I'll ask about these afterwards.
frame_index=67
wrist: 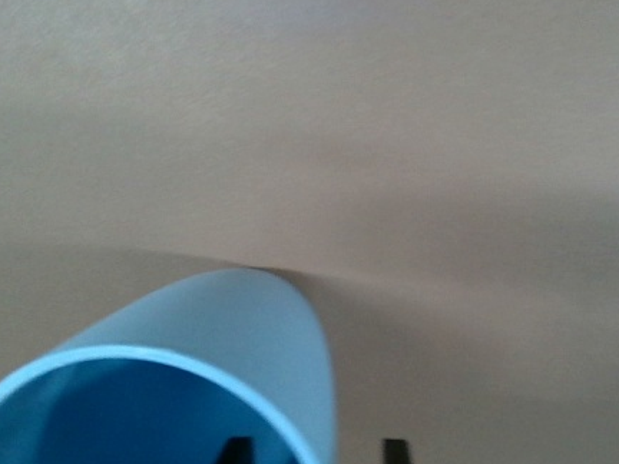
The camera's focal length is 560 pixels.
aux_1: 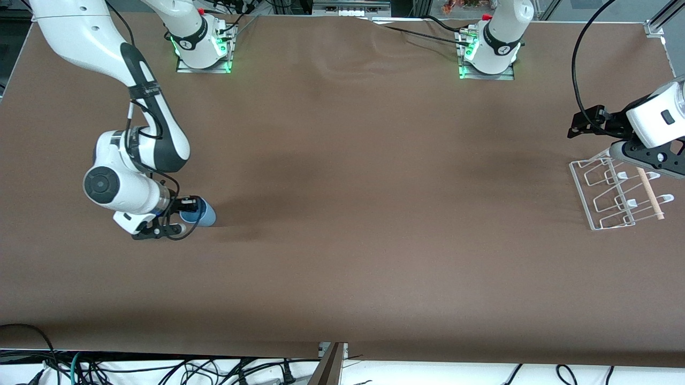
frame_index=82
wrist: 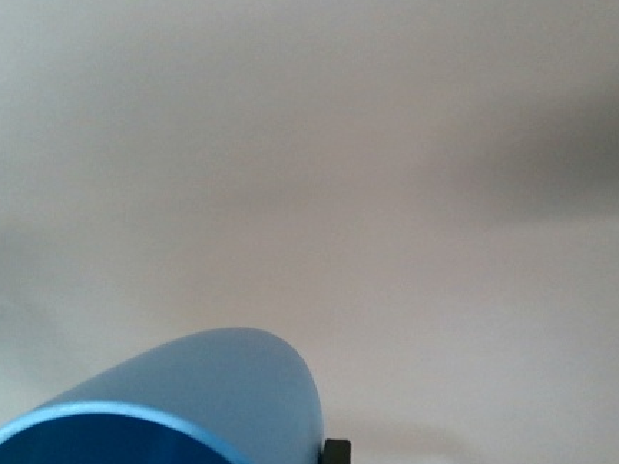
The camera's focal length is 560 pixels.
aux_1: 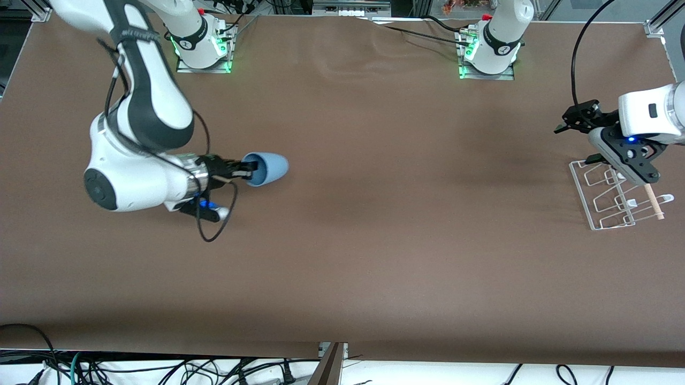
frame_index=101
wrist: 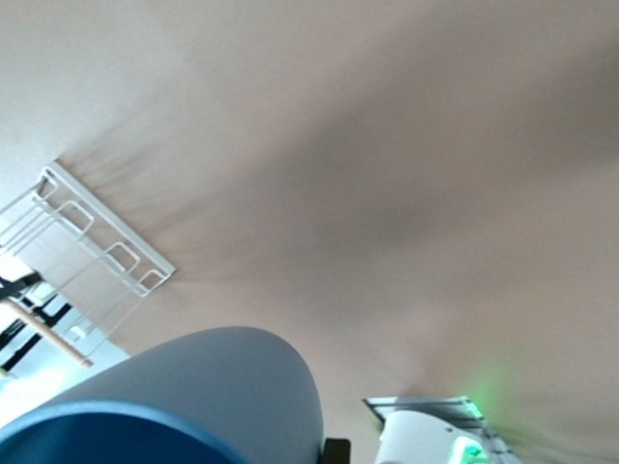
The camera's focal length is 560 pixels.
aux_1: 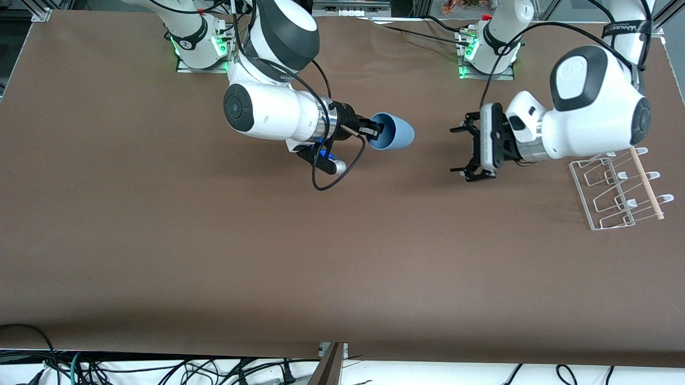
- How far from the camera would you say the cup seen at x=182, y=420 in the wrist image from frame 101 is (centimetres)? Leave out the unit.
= 10.4
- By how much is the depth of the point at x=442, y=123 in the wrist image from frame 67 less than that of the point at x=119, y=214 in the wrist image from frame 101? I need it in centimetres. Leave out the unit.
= 65.2
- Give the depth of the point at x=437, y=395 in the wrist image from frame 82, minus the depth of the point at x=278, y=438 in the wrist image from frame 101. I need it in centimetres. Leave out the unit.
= 39.1
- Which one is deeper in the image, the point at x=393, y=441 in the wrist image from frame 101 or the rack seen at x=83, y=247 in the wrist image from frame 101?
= rack seen at x=83, y=247 in the wrist image from frame 101
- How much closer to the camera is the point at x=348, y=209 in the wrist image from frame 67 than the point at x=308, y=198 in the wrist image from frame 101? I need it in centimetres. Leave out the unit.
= 40.9
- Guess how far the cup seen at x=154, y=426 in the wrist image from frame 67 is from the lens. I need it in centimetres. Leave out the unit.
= 18.3
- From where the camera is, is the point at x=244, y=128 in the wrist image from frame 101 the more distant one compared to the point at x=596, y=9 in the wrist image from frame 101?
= Yes
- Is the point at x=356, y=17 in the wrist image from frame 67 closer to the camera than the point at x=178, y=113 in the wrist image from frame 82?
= Yes
